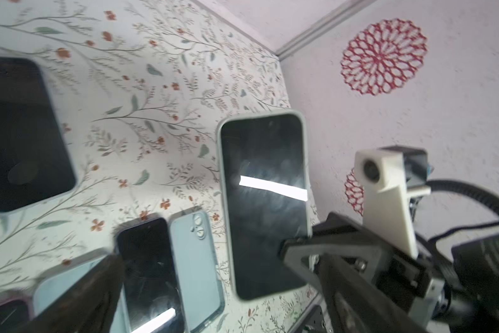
Prompt: Which word, left or right, makes 'the dark phone is not to the ___ of the gripper' false from the camera's view?
Response: left

Prompt: Is the dark phone's pixel x-coordinate less than half the image width?
Response: yes

